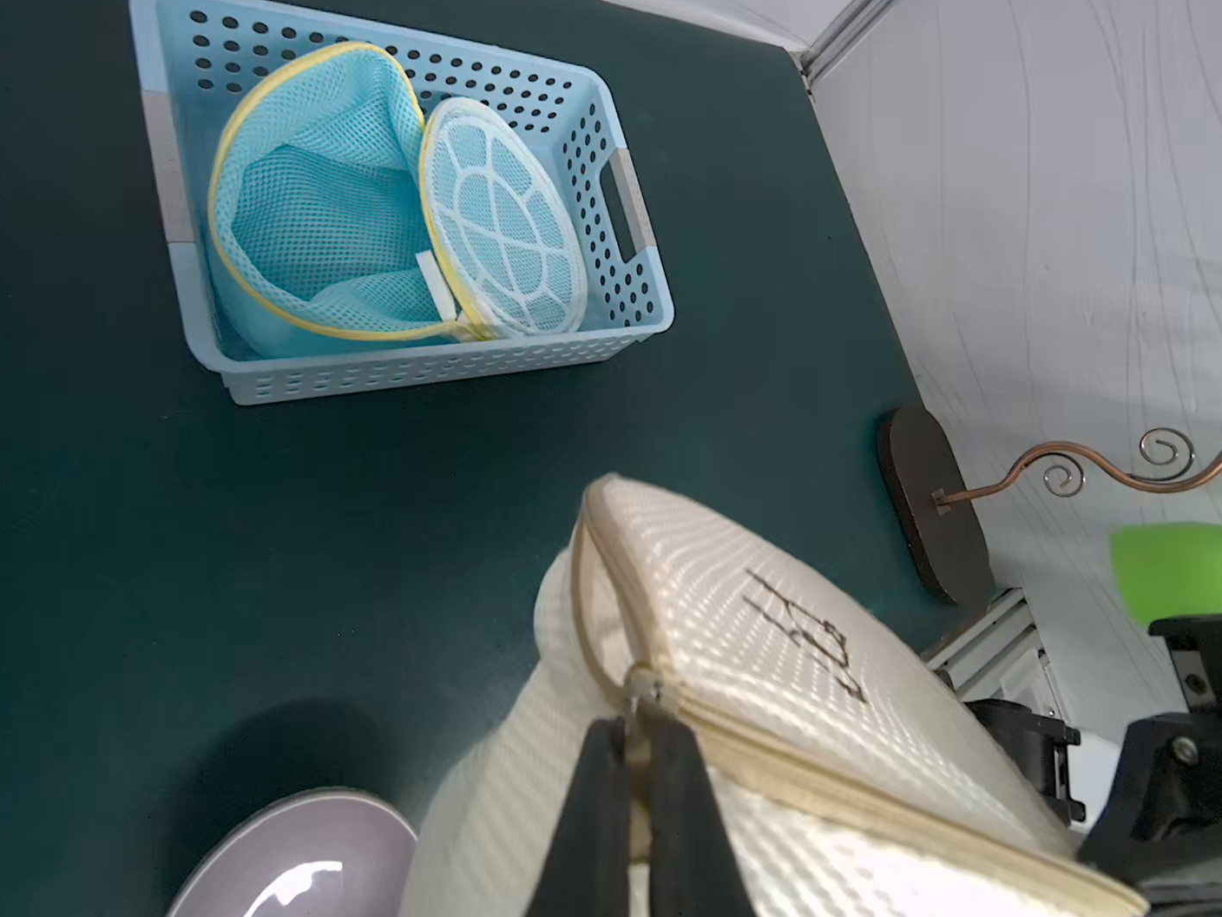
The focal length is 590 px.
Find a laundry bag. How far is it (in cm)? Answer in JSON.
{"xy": [387, 228], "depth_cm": 39.9}
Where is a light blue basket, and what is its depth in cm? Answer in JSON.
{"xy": [213, 40], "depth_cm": 33.9}
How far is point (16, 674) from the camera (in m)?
0.274
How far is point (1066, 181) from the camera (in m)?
0.631
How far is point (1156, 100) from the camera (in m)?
0.565
